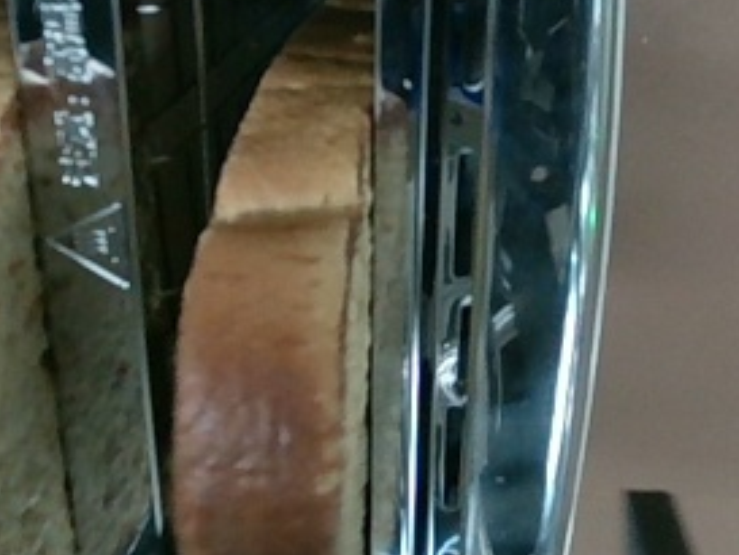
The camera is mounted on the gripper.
Q: which is nearer, the surface at (653, 483) or the surface at (142, 407)
Answer in JSON.
A: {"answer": "surface at (142, 407)"}
Q: which is nearer, the surface at (702, 518) or the surface at (63, 356)
Answer in JSON.
A: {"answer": "surface at (63, 356)"}
Q: which is nearer, the surface at (69, 415) or the surface at (732, 396)
Answer in JSON.
A: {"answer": "surface at (69, 415)"}
Q: does the camera sit more than 77 cm from the surface at (718, 304)
Answer in JSON.
A: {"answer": false}
Q: how far the surface at (142, 407) from the surface at (653, 483)
Use cm. Roughly is fine. Answer in JSON.
A: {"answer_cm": 26}
Q: Judging from the image, how far is the surface at (732, 396) from the surface at (69, 415), in cm? Roughly is fine. Answer in JSON.
A: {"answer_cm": 27}
